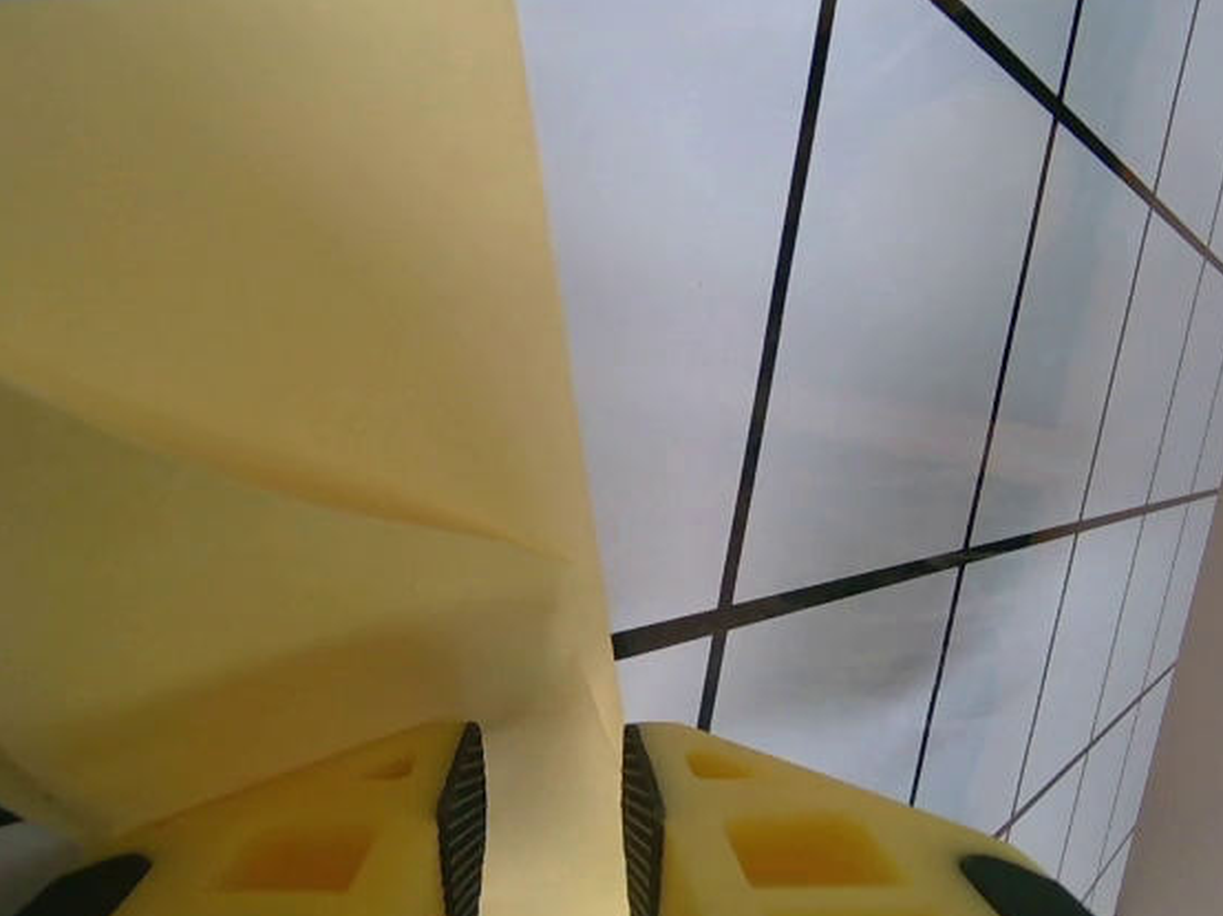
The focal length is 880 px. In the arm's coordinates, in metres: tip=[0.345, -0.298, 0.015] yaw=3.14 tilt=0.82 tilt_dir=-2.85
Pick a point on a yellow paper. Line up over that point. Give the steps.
Yellow paper: pixel (213, 480)
Going straight down, the gripper lands at: (515, 738)
Error right in the picture ~ -0.031 m
Error up in the picture ~ 0.037 m
Picture right, in the arm's axes = (cos(yaw), sin(yaw)) = (cos(3.14), sin(3.14)) = (-1.000, 0.002)
Picture up, in the arm's axes = (-sin(yaw), cos(yaw)) = (-0.002, -1.000)
Move = error right * picture right + error up * picture up = -0.031 * (-1.000, 0.002) + 0.037 * (-0.002, -1.000) = (0.031, -0.037) m
Goal = tip + move = (0.345, -0.298) + (0.031, -0.037) = (0.376, -0.335) m
Distance to move = sqrt(0.031**2 + (-0.037)**2) = 0.048 m
Lined up before the move (within 0.02 m)? 0.048 >= 0.02, so no
